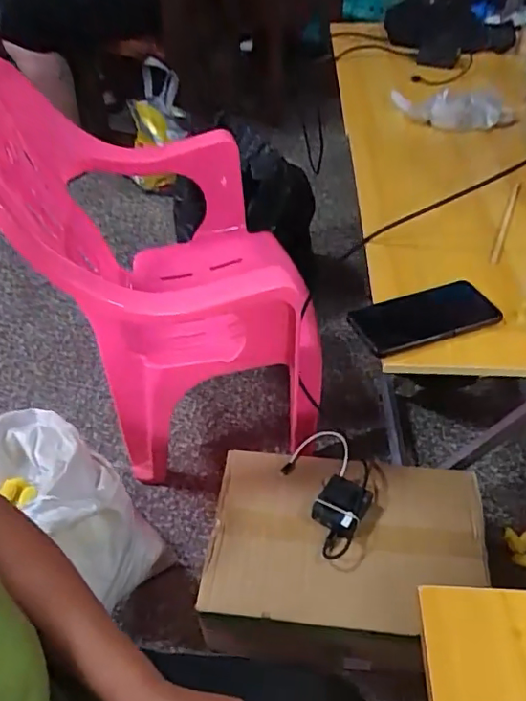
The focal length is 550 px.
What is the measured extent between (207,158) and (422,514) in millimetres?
790

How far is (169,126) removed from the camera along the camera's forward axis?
73.93 inches

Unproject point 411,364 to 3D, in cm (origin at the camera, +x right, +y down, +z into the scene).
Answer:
(15.9, 1.7, 58.4)

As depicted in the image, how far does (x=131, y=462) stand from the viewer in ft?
3.654

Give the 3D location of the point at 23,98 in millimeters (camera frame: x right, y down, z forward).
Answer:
(-388, -405, 923)

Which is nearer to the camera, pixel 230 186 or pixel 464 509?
pixel 464 509

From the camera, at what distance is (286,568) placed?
30.76 inches

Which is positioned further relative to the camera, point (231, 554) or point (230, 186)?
point (230, 186)

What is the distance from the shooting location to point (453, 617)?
42.7 centimetres

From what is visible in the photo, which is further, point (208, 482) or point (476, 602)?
point (208, 482)

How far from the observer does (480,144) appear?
3.558ft

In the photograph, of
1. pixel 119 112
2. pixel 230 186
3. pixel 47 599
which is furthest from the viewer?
pixel 119 112

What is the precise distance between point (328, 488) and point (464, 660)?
464 mm

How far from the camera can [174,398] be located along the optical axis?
0.968m

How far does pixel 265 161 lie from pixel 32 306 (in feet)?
2.453

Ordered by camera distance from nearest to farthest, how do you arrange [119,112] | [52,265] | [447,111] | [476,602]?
1. [476,602]
2. [52,265]
3. [447,111]
4. [119,112]

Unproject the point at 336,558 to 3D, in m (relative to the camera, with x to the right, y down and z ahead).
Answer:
(0.109, 0.309, 0.784)

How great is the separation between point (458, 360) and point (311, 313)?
374 millimetres

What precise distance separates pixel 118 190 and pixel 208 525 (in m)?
1.337

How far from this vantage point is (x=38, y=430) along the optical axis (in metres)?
0.854

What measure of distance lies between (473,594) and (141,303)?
521 millimetres

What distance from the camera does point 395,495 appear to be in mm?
877

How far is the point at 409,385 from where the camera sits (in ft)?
4.045
